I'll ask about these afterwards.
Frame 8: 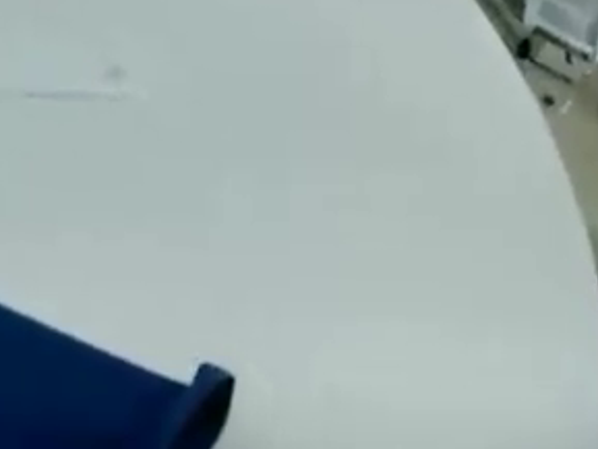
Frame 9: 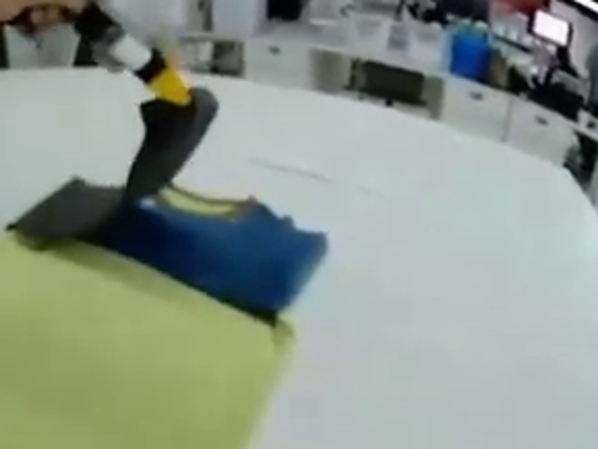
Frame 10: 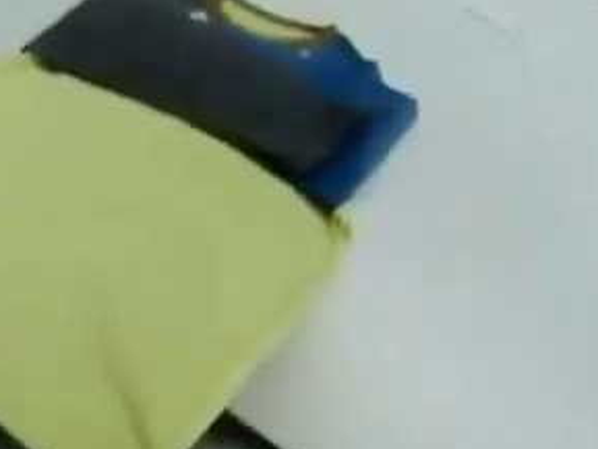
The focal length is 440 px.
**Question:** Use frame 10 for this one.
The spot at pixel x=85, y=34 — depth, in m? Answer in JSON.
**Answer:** {"estimate_m": 0.336}

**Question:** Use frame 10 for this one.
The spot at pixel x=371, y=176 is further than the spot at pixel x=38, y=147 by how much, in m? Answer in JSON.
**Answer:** {"estimate_m": 0.089}

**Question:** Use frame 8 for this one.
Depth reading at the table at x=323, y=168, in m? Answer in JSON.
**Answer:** {"estimate_m": 0.342}

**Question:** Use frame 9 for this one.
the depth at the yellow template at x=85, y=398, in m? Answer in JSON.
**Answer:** {"estimate_m": 0.271}

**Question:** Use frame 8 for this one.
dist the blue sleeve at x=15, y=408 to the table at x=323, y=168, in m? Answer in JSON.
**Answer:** {"estimate_m": 0.274}

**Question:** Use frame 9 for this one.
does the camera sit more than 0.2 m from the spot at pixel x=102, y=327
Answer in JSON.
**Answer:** {"estimate": true}

